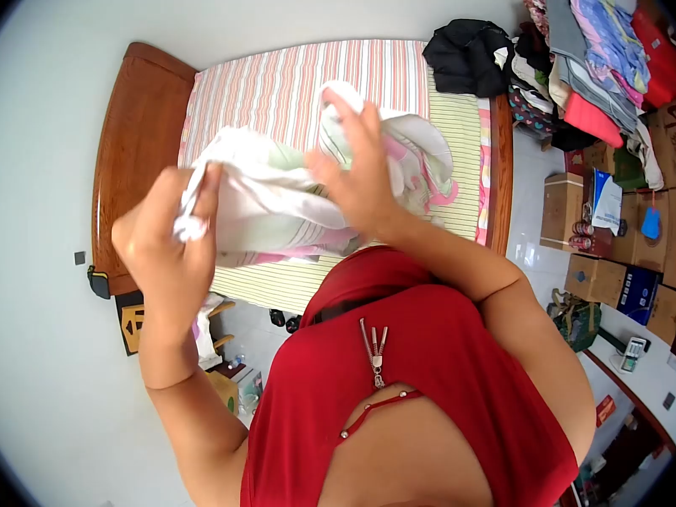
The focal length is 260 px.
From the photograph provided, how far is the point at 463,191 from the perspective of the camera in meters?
1.21

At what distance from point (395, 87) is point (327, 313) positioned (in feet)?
4.37

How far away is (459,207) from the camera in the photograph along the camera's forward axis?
4.054ft

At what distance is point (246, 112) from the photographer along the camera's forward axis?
1.45 metres

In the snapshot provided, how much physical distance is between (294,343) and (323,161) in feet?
0.75

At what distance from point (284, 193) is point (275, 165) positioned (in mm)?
76

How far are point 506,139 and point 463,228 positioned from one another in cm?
52.7

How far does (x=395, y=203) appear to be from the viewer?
25.4 centimetres

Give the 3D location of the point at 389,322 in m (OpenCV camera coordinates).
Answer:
(0.055, 0.074, 0.269)

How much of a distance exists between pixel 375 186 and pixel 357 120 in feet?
0.22

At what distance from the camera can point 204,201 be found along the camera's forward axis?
0.14m

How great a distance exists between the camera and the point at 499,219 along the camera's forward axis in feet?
3.50

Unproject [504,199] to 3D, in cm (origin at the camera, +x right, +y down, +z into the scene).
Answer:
(80.7, -24.8, 104.8)

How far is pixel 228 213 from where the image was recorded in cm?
18.8

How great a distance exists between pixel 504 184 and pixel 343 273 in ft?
3.47

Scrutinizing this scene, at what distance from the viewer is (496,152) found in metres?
1.05

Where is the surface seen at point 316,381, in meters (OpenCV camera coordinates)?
(-0.022, 0.135, 0.249)

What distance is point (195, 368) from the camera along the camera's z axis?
297 millimetres
